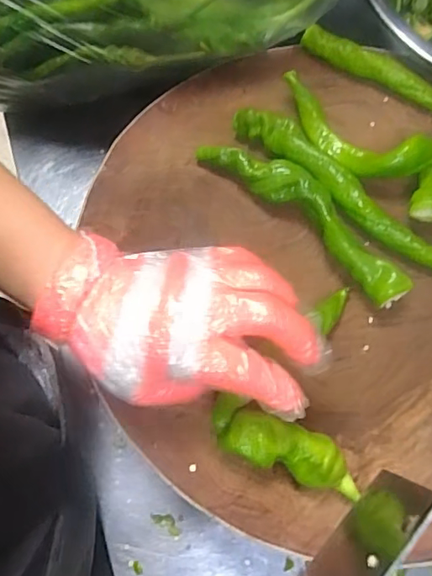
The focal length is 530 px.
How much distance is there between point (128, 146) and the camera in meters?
0.440

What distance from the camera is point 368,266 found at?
384 millimetres

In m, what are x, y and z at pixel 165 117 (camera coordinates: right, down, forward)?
(-0.044, -0.150, 0.454)

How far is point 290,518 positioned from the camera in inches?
14.16

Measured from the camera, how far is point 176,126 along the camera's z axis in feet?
1.481

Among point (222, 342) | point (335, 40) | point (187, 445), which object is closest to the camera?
point (222, 342)

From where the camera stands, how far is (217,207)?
42.9cm

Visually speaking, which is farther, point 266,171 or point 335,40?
point 335,40

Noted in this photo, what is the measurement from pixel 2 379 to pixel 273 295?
0.172 m

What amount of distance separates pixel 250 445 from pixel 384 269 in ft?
0.507

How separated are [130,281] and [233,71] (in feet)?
0.880

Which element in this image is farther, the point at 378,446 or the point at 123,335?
the point at 378,446

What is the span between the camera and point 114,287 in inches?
12.08

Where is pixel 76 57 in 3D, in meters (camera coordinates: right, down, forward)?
(-0.121, -0.199, 0.441)

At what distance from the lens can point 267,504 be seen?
362 mm

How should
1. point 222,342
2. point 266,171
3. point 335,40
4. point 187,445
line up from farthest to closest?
point 335,40 → point 266,171 → point 187,445 → point 222,342

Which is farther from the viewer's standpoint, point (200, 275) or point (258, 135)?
point (258, 135)

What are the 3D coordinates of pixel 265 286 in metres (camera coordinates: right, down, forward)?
(0.028, -0.001, 0.301)

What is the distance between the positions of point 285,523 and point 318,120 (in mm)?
301

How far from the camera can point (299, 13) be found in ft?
1.400

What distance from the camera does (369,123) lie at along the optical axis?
456 millimetres

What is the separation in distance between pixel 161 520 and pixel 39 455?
0.159 metres

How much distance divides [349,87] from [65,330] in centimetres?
32.9
